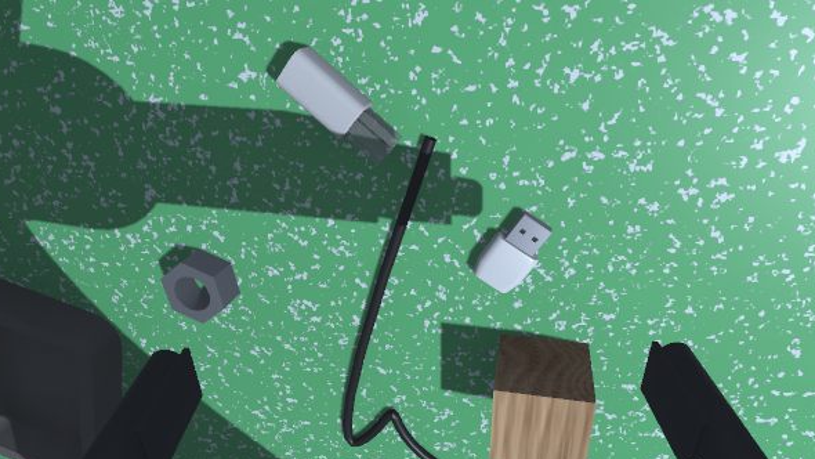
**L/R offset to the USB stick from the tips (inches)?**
right: 1.3

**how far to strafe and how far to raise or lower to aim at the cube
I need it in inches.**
right: 1.6 and down: 2.2

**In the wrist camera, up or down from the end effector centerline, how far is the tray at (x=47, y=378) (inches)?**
down: 4.5

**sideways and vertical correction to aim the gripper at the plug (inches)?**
left: 1.1 and up: 1.5

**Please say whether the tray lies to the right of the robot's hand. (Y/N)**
N

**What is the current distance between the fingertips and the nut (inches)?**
6.0

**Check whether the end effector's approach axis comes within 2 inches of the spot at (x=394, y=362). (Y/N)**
N

